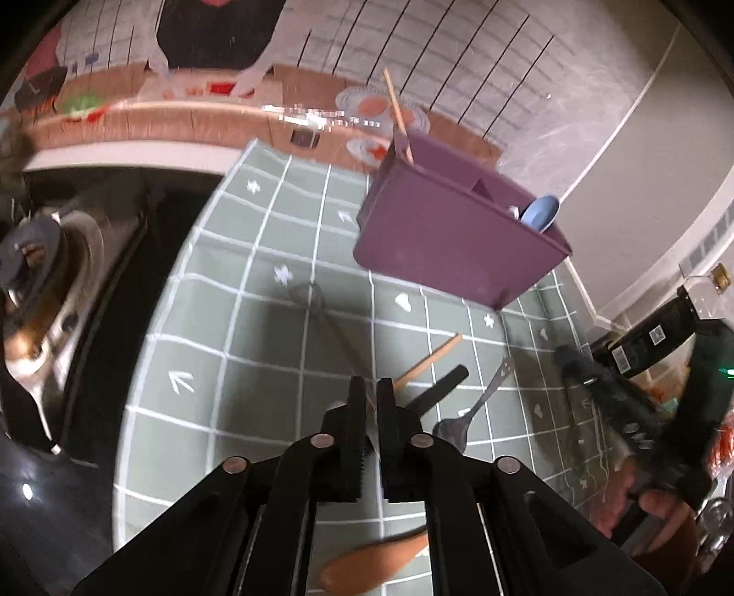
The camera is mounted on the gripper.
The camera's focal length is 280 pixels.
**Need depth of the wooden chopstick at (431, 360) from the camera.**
209 millimetres

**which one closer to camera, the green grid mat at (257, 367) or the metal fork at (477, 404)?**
The green grid mat

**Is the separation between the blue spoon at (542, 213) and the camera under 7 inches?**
No

